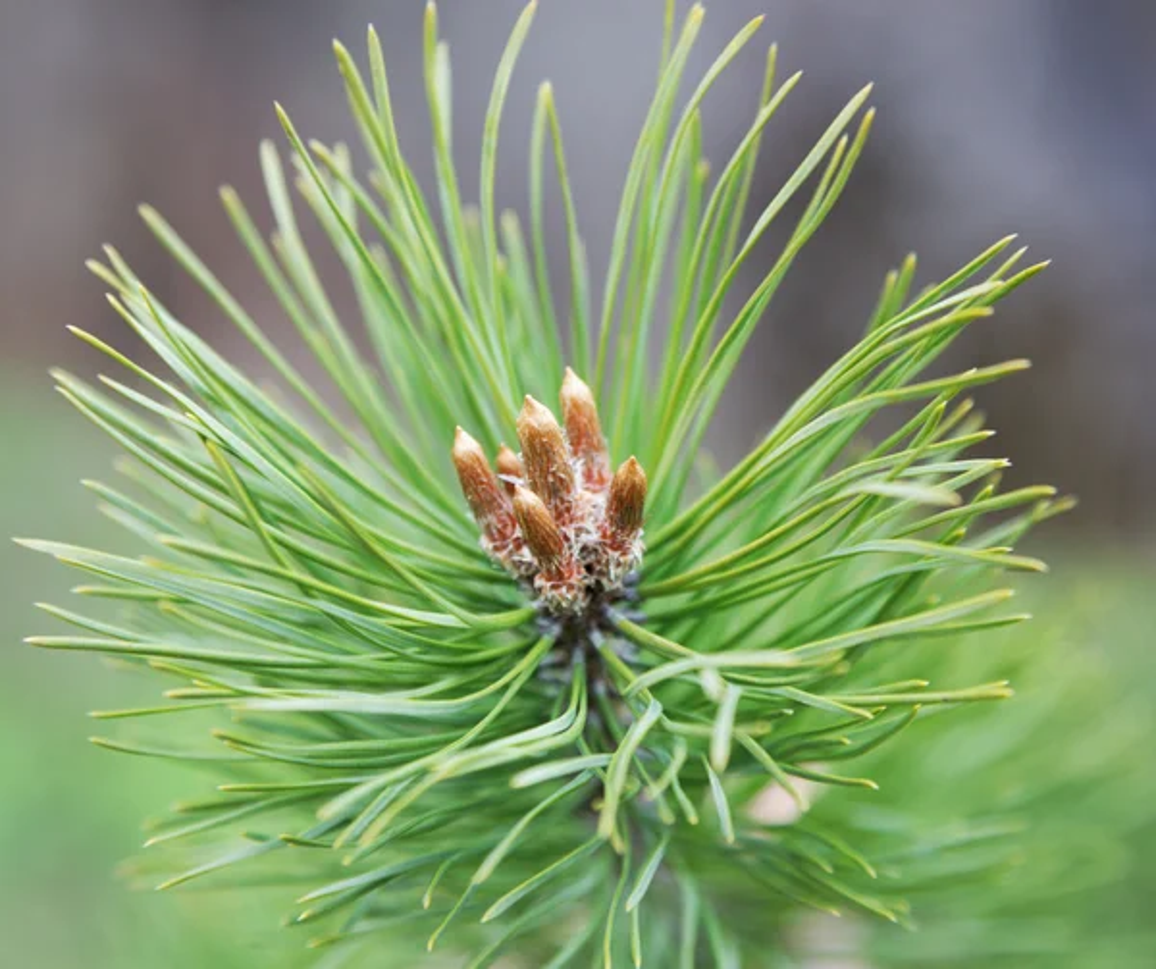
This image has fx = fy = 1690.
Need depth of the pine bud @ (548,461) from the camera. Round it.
~17cm
